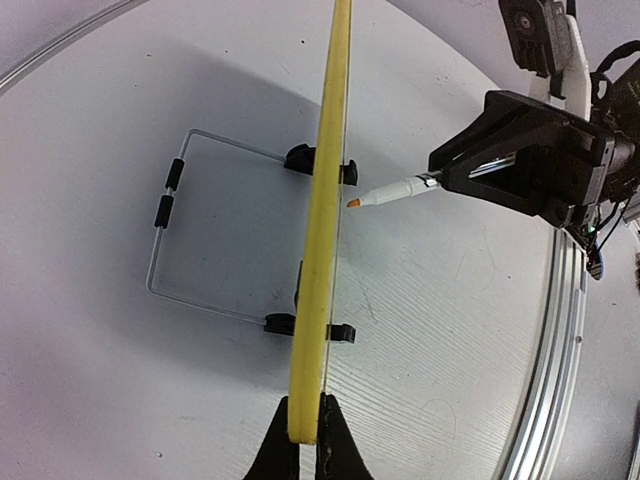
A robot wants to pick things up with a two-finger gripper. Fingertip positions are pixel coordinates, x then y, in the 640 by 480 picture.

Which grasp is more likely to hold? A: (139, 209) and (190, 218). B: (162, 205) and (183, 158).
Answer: A

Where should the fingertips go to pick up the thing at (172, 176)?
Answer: [[157, 242], [188, 154]]

